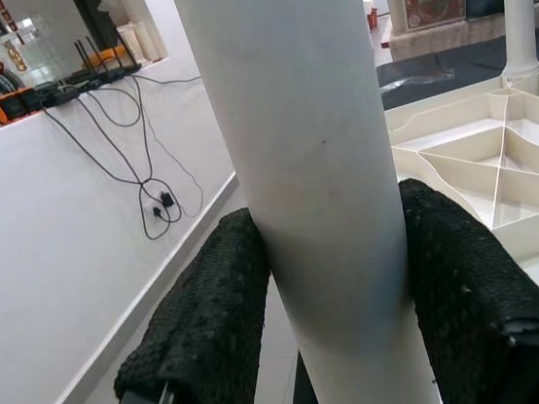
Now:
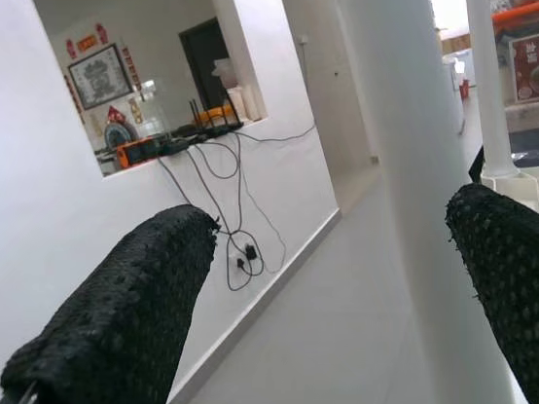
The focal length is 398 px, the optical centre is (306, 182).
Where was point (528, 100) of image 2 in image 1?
[417, 28]
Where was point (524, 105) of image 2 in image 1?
[414, 33]
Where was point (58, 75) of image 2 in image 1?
out of view
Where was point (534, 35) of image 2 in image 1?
out of view
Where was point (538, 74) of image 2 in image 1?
[425, 2]
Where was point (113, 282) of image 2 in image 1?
on the gripper
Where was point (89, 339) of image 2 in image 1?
on the gripper
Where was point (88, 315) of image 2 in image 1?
on the gripper
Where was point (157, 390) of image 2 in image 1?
on the gripper
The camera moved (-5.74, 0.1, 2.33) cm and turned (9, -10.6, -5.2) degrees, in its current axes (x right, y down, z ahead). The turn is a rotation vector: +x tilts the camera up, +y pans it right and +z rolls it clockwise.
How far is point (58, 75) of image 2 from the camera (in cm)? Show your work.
In image 1: out of view, so can't triangulate
Depth by eye ≈ 113.5 cm
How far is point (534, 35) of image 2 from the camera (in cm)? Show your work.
In image 1: out of view, so can't triangulate
Depth by eye ≈ 109.7 cm
